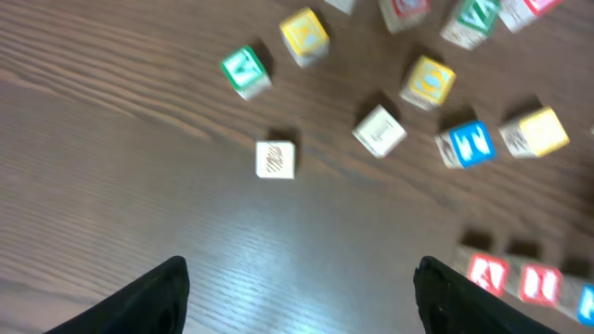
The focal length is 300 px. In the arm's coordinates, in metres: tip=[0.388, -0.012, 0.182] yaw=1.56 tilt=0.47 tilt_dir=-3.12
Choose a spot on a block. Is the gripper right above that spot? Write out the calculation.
Block: pixel (380, 133)
Going straight down, the gripper lands at: (301, 206)
Offset right in the image ~ 0.066 m
Offset up in the image ~ 0.066 m
Image right, in the arm's axes = (cos(yaw), sin(yaw)) = (cos(1.56), sin(1.56)) = (0.011, 1.000)
Image up, in the arm's axes = (-sin(yaw), cos(yaw)) = (-1.000, 0.011)
Move = offset right * image right + offset up * image up = 0.066 * (0.011, 1.000) + 0.066 * (-1.000, 0.011) = (-0.065, 0.067) m
Target = tip + move = (0.388, -0.012) + (-0.065, 0.067) = (0.323, 0.055) m
Length of the move = sqrt((-0.065)**2 + 0.067**2) = 0.093 m
Lined up (within 0.02 m)? 0.093 >= 0.02, so no
